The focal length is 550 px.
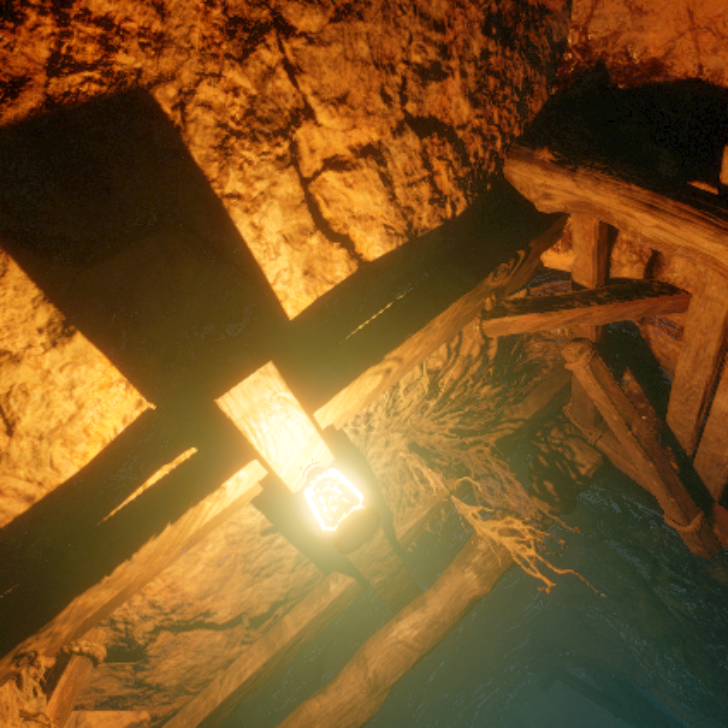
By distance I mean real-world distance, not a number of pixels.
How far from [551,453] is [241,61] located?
390cm

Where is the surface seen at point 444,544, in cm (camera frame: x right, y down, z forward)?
(88, 186, 604)

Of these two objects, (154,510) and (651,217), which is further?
(154,510)

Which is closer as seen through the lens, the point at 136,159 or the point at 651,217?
the point at 136,159

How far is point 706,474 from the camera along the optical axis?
401 centimetres

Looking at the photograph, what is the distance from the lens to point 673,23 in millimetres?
2516

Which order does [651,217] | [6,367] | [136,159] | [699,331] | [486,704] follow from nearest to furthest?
[136,159] < [6,367] < [651,217] < [699,331] < [486,704]

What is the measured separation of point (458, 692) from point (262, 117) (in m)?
9.89

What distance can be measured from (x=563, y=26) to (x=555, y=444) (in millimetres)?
3203

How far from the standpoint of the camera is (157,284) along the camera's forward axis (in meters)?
2.41

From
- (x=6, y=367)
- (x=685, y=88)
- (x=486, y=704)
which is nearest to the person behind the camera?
(x=6, y=367)

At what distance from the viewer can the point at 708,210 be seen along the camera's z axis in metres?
2.33

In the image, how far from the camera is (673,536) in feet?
19.7

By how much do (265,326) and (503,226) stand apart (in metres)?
1.54

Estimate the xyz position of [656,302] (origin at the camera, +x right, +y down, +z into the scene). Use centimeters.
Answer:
(178, -38, 319)

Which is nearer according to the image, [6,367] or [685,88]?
[6,367]

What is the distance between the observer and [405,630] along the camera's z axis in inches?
175

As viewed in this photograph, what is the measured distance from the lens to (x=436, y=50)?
8.26 ft

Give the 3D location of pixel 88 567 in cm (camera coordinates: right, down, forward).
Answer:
(-120, 87, 266)

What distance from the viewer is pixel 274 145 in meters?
2.23

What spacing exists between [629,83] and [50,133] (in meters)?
2.84

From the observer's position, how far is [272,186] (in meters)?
2.36

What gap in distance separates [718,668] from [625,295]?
6.61 meters
